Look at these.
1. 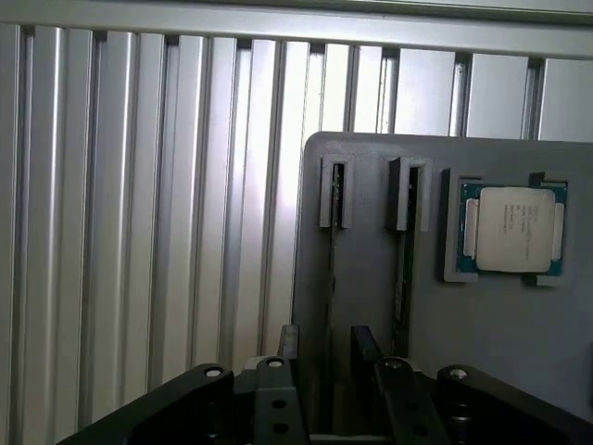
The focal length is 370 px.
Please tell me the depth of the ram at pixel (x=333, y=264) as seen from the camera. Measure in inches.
7.6 inches

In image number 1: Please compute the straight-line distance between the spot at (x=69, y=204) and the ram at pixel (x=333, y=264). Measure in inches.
5.9 inches

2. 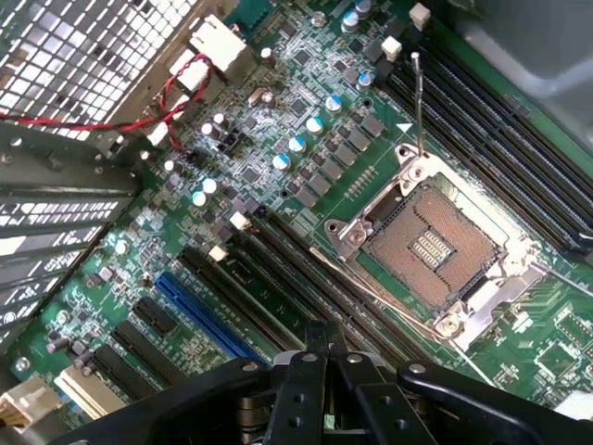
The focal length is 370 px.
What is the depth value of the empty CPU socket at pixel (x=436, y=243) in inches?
7.8 inches

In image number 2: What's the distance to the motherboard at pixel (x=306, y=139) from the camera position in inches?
7.9 inches

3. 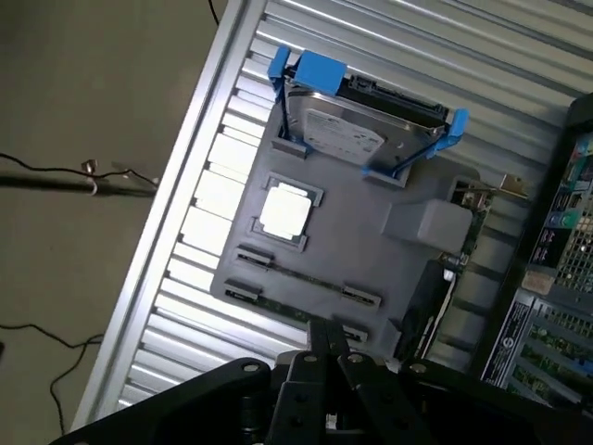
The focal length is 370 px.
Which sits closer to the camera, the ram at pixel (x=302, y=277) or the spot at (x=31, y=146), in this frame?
the ram at pixel (x=302, y=277)

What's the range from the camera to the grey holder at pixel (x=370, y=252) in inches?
14.2 inches

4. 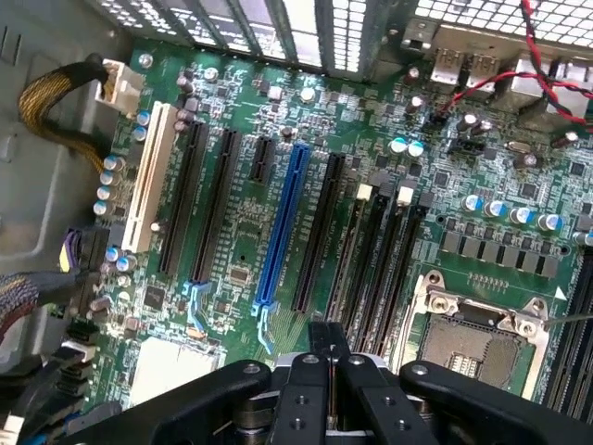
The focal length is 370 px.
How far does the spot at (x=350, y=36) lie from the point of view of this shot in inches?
6.0 inches

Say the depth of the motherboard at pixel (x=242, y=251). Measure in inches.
8.4 inches

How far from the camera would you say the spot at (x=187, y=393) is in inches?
3.5 inches

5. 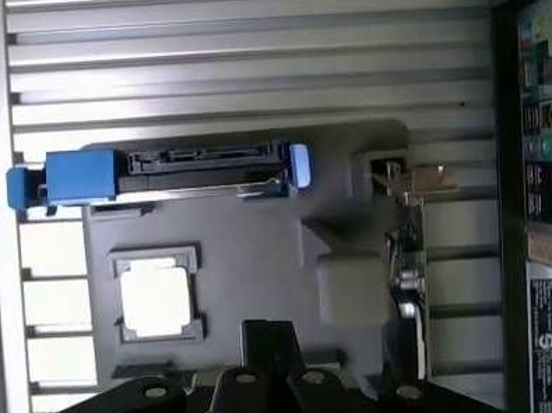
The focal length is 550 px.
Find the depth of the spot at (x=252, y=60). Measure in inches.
14.2 inches

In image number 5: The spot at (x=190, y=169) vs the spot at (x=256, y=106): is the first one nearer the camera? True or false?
true

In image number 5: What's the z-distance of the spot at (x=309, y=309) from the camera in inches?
14.5 inches

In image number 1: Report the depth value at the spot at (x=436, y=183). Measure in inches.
7.5 inches

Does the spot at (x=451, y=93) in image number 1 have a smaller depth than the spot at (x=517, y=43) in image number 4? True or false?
false

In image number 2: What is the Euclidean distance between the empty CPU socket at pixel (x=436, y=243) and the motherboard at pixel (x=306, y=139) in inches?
3.6 inches

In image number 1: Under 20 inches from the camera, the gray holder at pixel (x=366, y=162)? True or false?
true

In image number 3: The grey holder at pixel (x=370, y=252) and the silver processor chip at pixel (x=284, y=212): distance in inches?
3.7 inches

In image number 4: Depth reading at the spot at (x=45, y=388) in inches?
8.1 inches

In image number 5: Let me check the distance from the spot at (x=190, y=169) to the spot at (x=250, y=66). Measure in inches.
6.7 inches

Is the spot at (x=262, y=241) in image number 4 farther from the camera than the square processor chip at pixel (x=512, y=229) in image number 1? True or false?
true

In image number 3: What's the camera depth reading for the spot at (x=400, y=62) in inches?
14.3 inches

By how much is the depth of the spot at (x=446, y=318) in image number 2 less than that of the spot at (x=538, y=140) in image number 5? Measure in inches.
5.7 inches

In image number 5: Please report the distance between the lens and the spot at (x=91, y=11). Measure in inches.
13.8 inches

